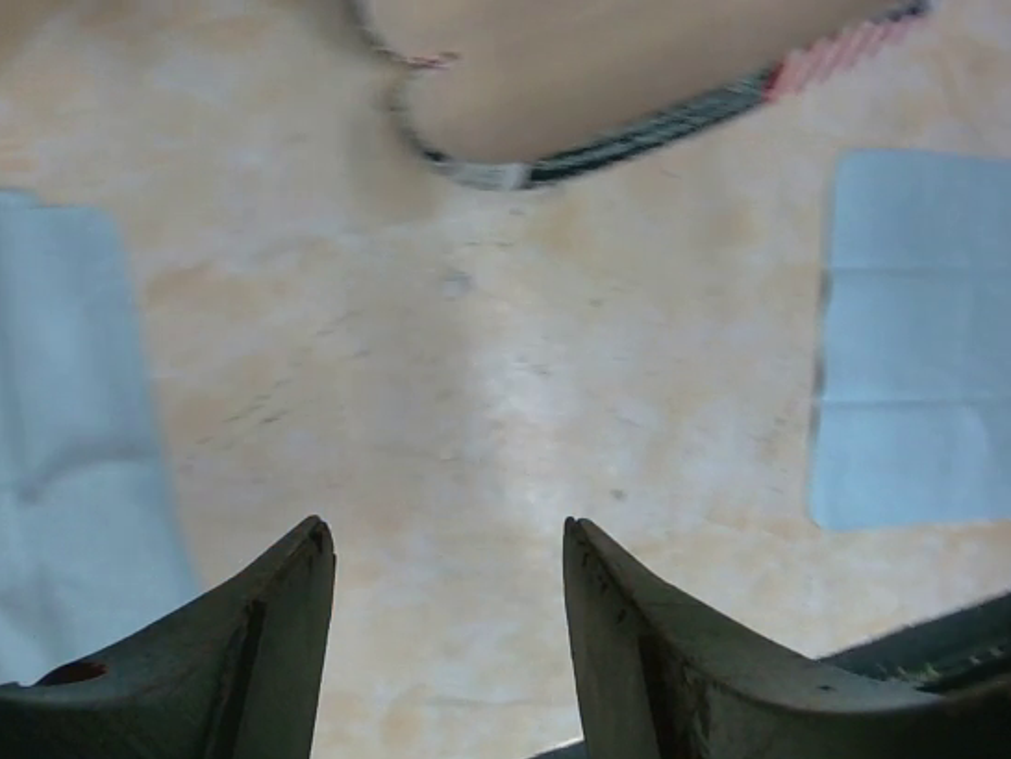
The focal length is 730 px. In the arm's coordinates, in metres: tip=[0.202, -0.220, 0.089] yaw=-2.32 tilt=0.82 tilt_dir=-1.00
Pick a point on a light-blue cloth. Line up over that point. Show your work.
Light-blue cloth: at (923, 406)
Going straight down, the gripper lands at: (388, 486)
Offset right in the image ~ 0.207 m
Offset up in the image ~ 0.022 m
Image right, in the arm's axes = (cos(yaw), sin(yaw)) = (cos(-2.32), sin(-2.32)) = (-0.681, -0.732)
Image up, in the arm's axes = (-sin(yaw), cos(yaw)) = (0.732, -0.681)
Move = offset right * image right + offset up * image up = 0.207 * (-0.681, -0.732) + 0.022 * (0.732, -0.681) = (-0.125, -0.167) m
Target = tip + move = (0.202, -0.220) + (-0.125, -0.167) = (0.077, -0.387) m
Distance to move = sqrt((-0.125)**2 + (-0.167)**2) = 0.209 m
Lined up already (within 0.02 m)? 0.209 >= 0.02, so no
